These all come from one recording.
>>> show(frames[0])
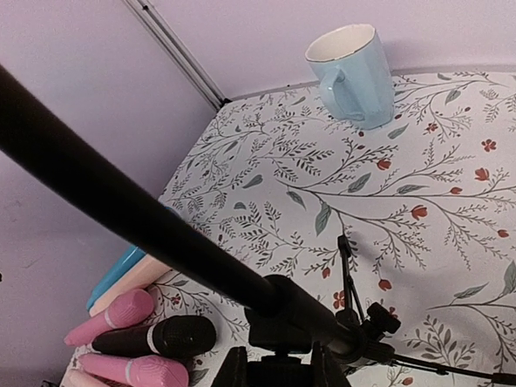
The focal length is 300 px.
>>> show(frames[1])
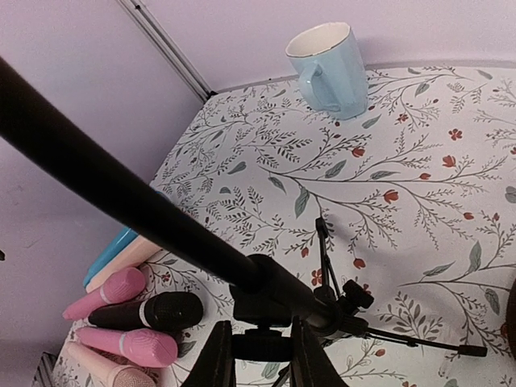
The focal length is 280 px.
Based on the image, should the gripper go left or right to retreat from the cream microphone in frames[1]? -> Right.
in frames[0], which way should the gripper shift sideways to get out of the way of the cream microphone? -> Right.
